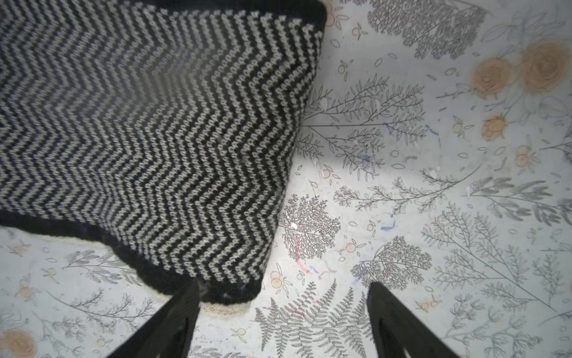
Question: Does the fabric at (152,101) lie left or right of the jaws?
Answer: The answer is left.

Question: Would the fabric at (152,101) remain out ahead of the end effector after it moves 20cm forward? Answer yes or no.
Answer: No

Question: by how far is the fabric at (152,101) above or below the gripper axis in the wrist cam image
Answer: Nudge it 6.6cm up.

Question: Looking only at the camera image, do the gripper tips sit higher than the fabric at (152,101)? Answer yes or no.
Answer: No.

